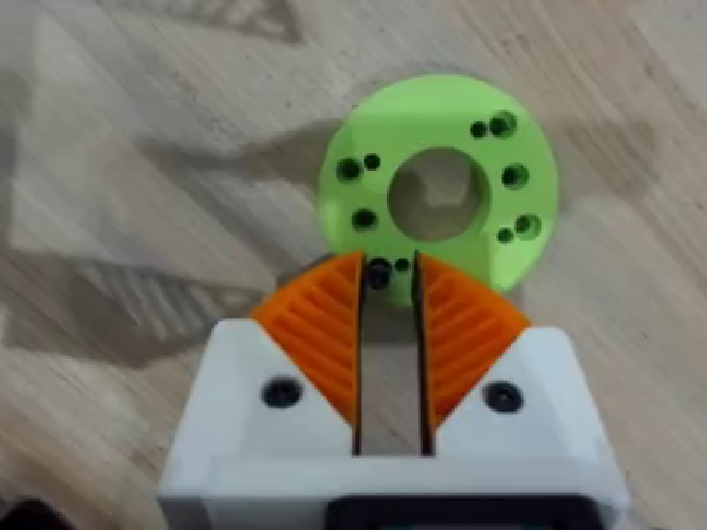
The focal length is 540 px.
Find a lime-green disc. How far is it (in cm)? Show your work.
Pixel: (432, 111)
Endpoints: (318, 203), (556, 170)
Size in the image = sqrt((556 - 318)**2 + (203 - 170)**2) = 240 px
Physical size ~ 8.8 cm
Distance from the camera = focal length * physical size / size in the image = 540 * 8.8 / 240 = 19.8 cm
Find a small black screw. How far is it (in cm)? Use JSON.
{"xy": [501, 392], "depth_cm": 14.2}
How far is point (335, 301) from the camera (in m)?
0.171
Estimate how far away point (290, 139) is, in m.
0.210
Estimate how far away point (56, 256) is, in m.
0.216
